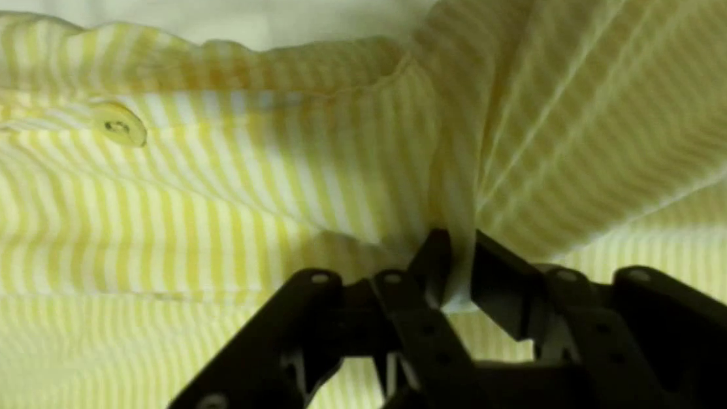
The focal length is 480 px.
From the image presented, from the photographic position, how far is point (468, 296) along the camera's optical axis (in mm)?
119

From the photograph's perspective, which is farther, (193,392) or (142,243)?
(142,243)

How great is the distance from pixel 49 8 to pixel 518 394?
24.3 centimetres

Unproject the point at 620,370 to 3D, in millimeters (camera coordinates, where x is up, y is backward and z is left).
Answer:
(-29, -84, -45)

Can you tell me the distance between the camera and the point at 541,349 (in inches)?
3.86

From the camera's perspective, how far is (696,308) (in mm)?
110

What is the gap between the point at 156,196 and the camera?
0.601 feet

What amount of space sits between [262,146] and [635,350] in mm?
126

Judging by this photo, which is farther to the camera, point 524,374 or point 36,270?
point 36,270

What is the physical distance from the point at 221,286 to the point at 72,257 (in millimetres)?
59

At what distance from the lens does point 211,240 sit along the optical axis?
18.2cm

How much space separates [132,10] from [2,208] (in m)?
0.100

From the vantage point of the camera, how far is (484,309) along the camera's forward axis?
0.142 meters

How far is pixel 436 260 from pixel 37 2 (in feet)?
0.688

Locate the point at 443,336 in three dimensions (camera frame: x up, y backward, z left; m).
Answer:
(-0.026, -0.096, -0.016)

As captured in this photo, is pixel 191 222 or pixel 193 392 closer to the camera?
pixel 193 392

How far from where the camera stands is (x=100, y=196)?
184mm

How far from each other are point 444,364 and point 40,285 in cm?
16.7

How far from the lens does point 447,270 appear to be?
0.423ft

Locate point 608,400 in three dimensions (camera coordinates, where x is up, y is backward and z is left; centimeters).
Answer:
(-3.1, -7.6, -3.9)

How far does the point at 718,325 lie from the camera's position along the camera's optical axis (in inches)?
4.04
